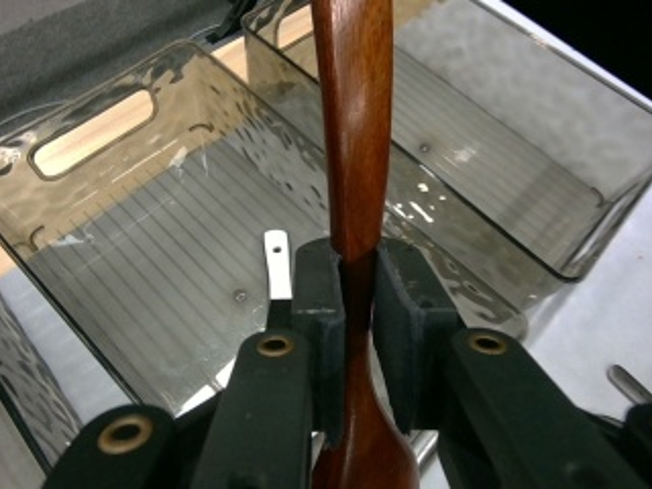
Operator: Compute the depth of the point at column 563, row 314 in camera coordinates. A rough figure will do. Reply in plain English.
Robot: Roughly 12 inches from the viewpoint.
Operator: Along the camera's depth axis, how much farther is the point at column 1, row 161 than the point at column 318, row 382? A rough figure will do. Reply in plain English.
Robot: The point at column 1, row 161 is farther by 6 inches.
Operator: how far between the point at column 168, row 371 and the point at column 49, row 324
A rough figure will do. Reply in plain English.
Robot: That's roughly 3 inches.
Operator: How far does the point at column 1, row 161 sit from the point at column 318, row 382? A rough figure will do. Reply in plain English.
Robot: Around 10 inches.
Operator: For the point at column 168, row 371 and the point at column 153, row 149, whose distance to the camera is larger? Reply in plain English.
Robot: The point at column 153, row 149 lies farther out.
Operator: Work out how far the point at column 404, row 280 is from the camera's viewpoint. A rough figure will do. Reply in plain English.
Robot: Around 3 inches.
